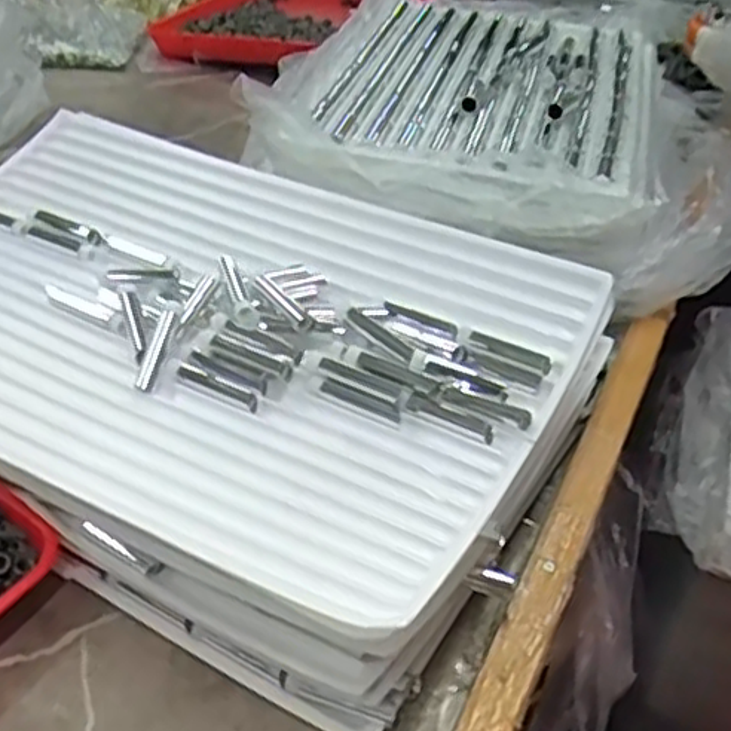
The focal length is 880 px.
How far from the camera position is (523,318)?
588mm

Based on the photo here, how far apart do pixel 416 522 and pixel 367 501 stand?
3.0 centimetres

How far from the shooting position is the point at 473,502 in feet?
1.573

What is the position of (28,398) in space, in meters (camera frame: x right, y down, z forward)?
(-0.197, 0.020, 0.522)

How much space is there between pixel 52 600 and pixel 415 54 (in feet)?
2.218

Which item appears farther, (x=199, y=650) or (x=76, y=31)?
(x=76, y=31)

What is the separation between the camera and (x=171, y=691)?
0.486 m

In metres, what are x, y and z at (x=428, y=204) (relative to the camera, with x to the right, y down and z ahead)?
(0.051, -0.131, 0.714)

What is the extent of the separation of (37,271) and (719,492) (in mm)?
640

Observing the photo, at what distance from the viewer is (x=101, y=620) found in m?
0.521

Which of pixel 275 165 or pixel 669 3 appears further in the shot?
pixel 669 3

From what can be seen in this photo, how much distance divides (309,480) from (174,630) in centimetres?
12.2

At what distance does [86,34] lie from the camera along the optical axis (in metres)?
1.213

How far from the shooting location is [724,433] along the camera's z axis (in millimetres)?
925

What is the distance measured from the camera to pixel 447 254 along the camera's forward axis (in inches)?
24.62

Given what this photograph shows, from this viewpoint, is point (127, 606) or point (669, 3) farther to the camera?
point (669, 3)

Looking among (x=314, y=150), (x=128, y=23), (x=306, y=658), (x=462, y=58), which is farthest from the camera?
(x=128, y=23)

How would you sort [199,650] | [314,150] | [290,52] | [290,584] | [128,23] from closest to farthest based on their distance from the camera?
[290,584], [199,650], [314,150], [290,52], [128,23]

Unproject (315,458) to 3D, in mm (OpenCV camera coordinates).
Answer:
(-28, 53, 501)

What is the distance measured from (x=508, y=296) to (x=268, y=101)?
11.21 inches

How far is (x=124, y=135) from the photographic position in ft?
2.503

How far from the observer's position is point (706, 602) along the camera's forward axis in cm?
89.6

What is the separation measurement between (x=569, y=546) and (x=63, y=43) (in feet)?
3.296
